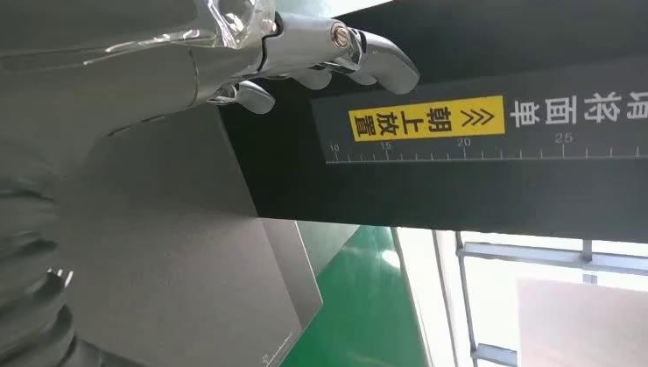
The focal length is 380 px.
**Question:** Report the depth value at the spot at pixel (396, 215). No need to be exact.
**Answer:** The spot at pixel (396, 215) sits about 9 in away.

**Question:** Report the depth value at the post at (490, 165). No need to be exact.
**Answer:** The post at (490, 165) sits about 8 in away.

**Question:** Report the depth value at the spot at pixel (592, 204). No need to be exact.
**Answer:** The spot at pixel (592, 204) sits about 7 in away.

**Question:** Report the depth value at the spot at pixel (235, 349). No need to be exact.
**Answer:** The spot at pixel (235, 349) sits about 12 in away.

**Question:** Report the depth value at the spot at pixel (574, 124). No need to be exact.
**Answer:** The spot at pixel (574, 124) sits about 6 in away.

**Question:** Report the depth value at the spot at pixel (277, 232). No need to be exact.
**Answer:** The spot at pixel (277, 232) sits about 13 in away.

